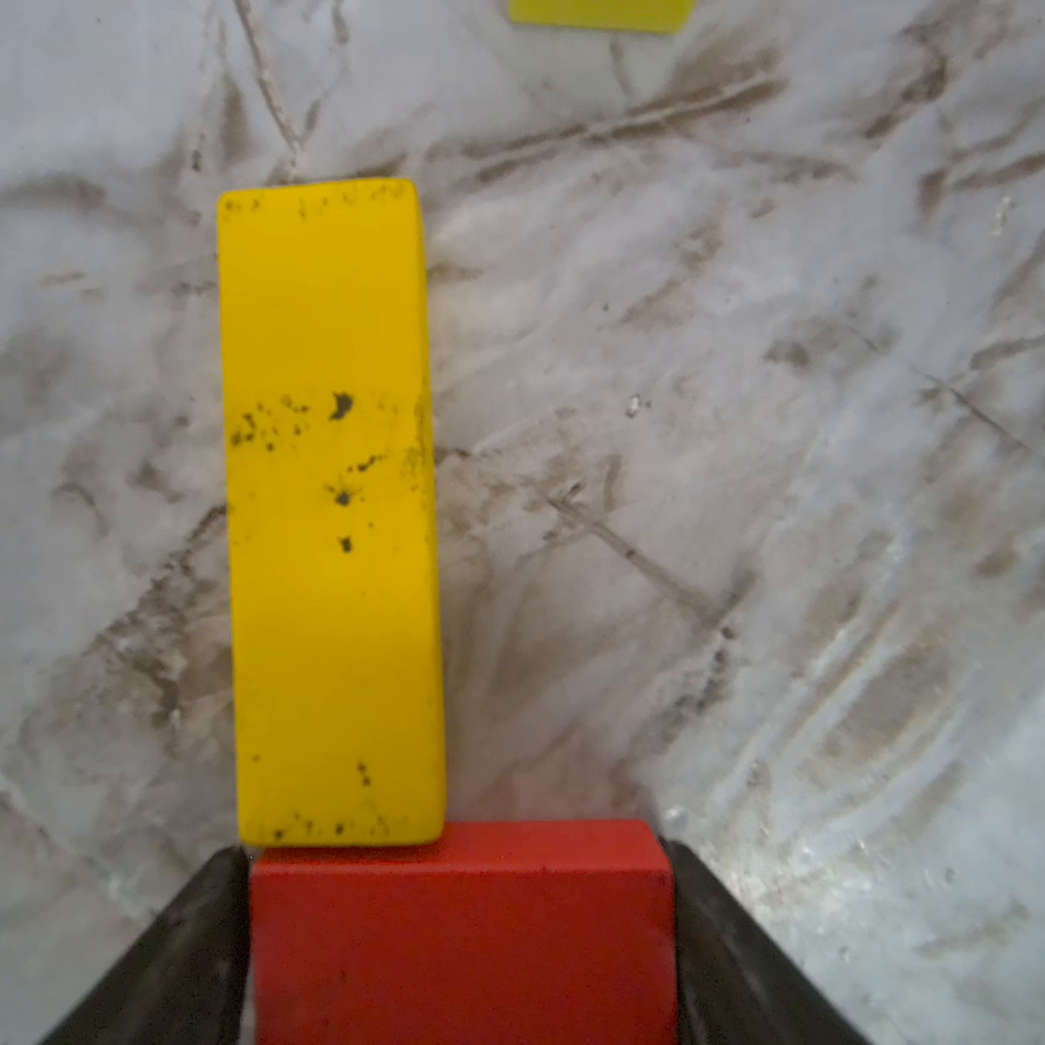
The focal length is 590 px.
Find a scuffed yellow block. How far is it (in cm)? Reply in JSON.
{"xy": [333, 506], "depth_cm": 8.4}
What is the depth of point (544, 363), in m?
0.097
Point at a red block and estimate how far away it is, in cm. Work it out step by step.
Location: (463, 933)
Endpoints: (252, 932), (673, 932)
Span in the image = 673 - 252 = 421 px
Actual span ≈ 5.7 cm
Distance from the camera = focal length · actual span / span in the image = 590 · 5.7 / 421 = 8.0 cm
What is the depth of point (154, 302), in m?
0.100
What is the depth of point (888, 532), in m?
0.095
